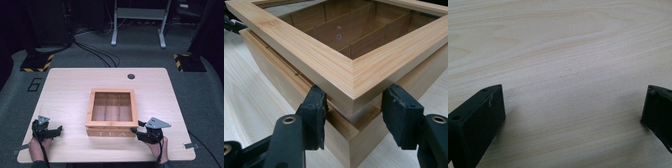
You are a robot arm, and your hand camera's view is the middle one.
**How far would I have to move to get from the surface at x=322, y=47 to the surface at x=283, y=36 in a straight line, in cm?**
3.9 centimeters

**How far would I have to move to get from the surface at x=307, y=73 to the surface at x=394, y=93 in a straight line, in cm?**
5.2 centimeters

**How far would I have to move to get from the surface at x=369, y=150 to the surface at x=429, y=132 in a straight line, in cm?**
9.7 centimeters

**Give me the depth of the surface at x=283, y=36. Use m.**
0.119 meters

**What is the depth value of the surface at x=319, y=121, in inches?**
2.9 inches

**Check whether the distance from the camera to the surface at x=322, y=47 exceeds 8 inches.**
No

